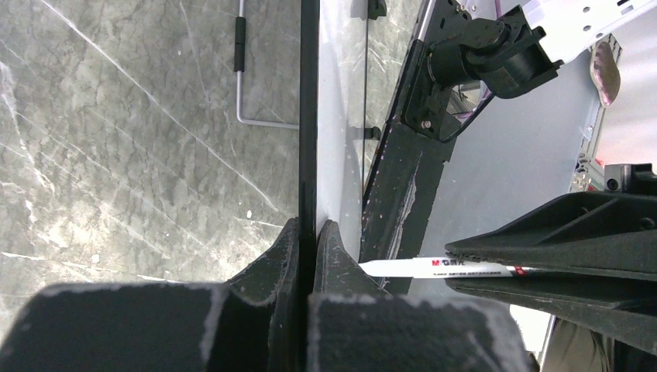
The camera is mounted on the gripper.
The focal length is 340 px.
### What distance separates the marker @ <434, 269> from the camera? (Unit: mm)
It's 163 mm away.

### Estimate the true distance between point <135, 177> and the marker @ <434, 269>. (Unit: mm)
The distance is about 271 mm.

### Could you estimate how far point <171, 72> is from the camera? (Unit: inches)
Around 12.2 in.

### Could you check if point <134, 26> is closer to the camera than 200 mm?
No.

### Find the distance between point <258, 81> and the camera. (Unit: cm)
Its depth is about 35.2 cm.

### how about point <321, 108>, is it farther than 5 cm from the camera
Yes.

